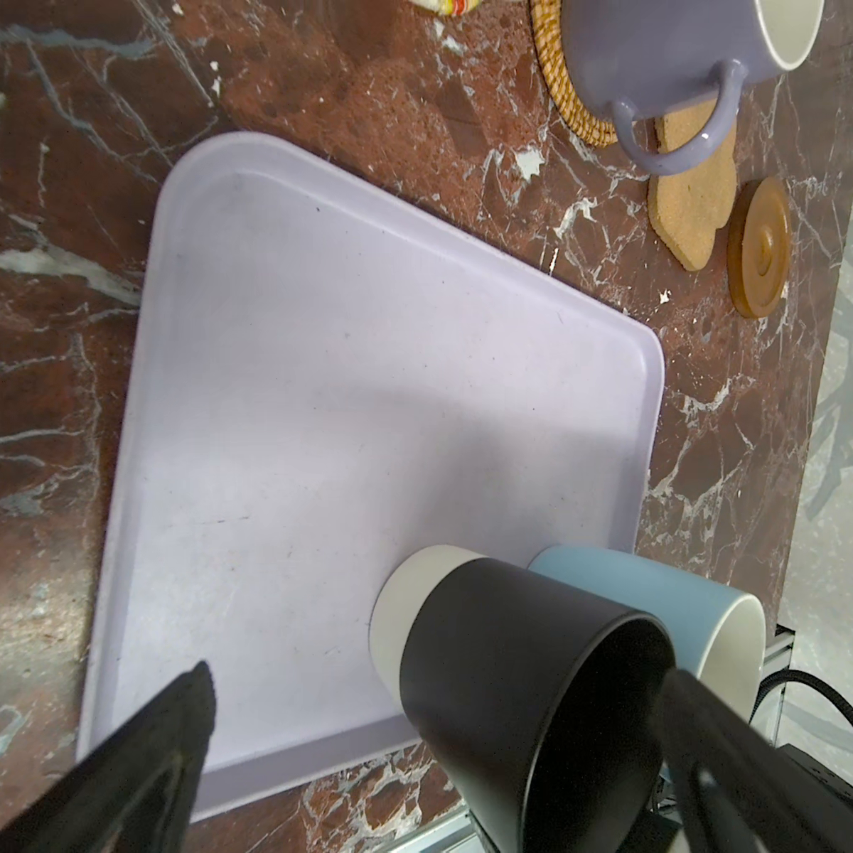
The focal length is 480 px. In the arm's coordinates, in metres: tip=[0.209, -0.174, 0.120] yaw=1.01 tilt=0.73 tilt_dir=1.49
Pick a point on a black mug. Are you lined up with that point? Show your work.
Black mug: pixel (524, 667)
Going straight down, the gripper lands at: (245, 534)
Error right in the picture ≈ 0.059 m
Error up in the picture ≈ -0.032 m
Picture right, in the arm's axes = (cos(yaw), sin(yaw)) = (cos(1.01), sin(1.01)) = (0.532, 0.847)
Picture up, in the arm's axes = (-sin(yaw), cos(yaw)) = (-0.847, 0.532)
Move = error right × picture right + error up × picture up = 0.059 × (0.532, 0.847) + (-0.032) × (-0.847, 0.532) = (0.058, 0.033) m
Target = tip + move = (0.209, -0.174) + (0.058, 0.033) = (0.267, -0.141) m
Length of the move = √(0.058² + 0.033²) = 0.067 m
Lined up (within 0.02 m)? 0.067 ≥ 0.02, so no
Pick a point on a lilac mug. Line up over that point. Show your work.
Lilac mug: pixel (652, 55)
Going straight down, the gripper lands at: (245, 534)
Error right in the picture ≈ 0.173 m
Error up in the picture ≈ 0.185 m
Picture right, in the arm's axes = (cos(yaw), sin(yaw)) = (cos(1.01), sin(1.01)) = (0.532, 0.847)
Picture up, in the arm's axes = (-sin(yaw), cos(yaw)) = (-0.847, 0.532)
Move = error right × picture right + error up × picture up = 0.173 × (0.532, 0.847) + 0.185 × (-0.847, 0.532) = (-0.065, 0.245) m
Target = tip + move = (0.209, -0.174) + (-0.065, 0.245) = (0.144, 0.071) m
Length of the move = √((-0.065)² + 0.245²) = 0.253 m
Already lined up (within 0.02 m)? 0.253 ≥ 0.02, so no
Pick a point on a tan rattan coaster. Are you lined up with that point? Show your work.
Tan rattan coaster: pixel (595, 131)
Going straight down, the gripper lands at: (245, 534)
Error right in the picture ≈ 0.200 m
Error up in the picture ≈ 0.175 m
Picture right, in the arm's axes = (cos(yaw), sin(yaw)) = (cos(1.01), sin(1.01)) = (0.532, 0.847)
Picture up, in the arm's axes = (-sin(yaw), cos(yaw)) = (-0.847, 0.532)
Move = error right × picture right + error up × picture up = 0.200 × (0.532, 0.847) + 0.175 × (-0.847, 0.532) = (-0.042, 0.263) m
Target = tip + move = (0.209, -0.174) + (-0.042, 0.263) = (0.167, 0.089) m
Length of the move = √((-0.042)² + 0.263²) = 0.266 m
Lined up (within 0.02 m)? 0.266 ≥ 0.02, so no
